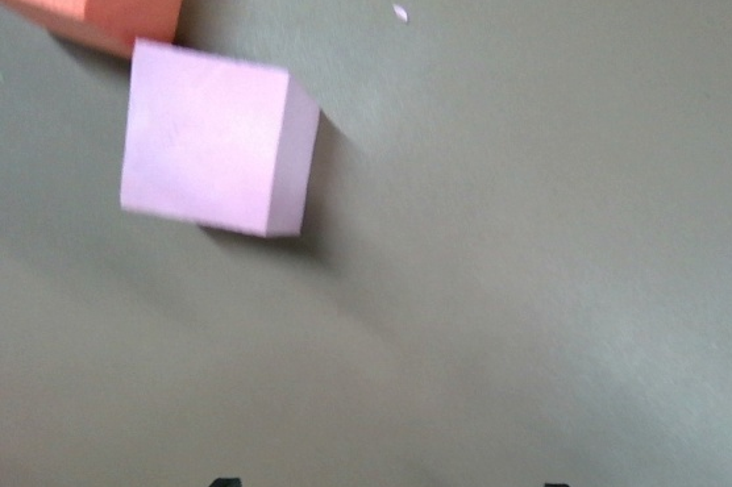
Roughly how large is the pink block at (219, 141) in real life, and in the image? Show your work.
Real size ≈ 7.7 cm
Edges: (128, 124), (311, 159)
Size in the image = √((311 - 128)² + (159 - 124)²) = 186 px
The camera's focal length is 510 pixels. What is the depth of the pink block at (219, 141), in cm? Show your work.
Distance = focal length × real size / size in the image = 510 × 7.7 / 186 = 21.1 cm
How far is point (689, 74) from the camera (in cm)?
25.0
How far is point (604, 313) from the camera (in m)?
0.272
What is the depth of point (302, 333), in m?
0.272
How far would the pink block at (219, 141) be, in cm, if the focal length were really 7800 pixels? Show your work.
Distance = focal length × real size / size in the image = 7800 × 7.7 / 186 = 322.9 cm
